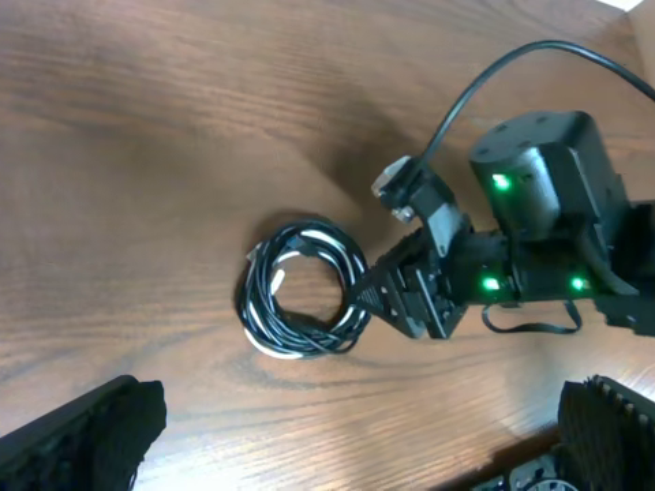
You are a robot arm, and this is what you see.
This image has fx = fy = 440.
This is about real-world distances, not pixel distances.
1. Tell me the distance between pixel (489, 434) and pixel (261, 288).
31.3 cm
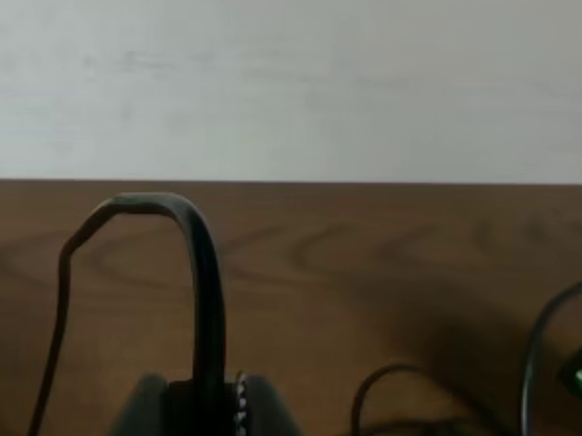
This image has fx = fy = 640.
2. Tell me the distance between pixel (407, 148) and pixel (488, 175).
14.8 cm
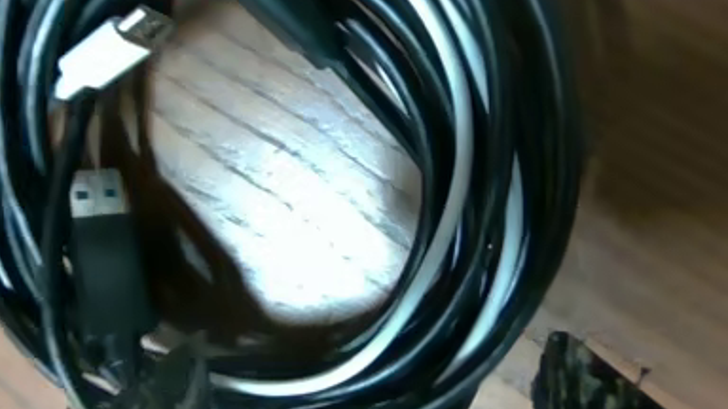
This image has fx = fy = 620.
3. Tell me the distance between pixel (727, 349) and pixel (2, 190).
15.6 cm
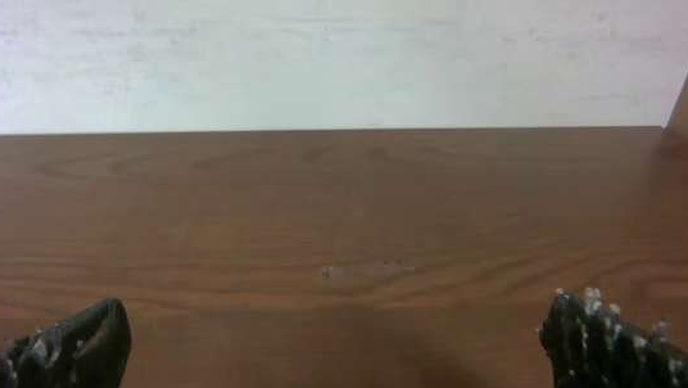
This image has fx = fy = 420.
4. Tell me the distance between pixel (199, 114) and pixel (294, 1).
20.8 cm
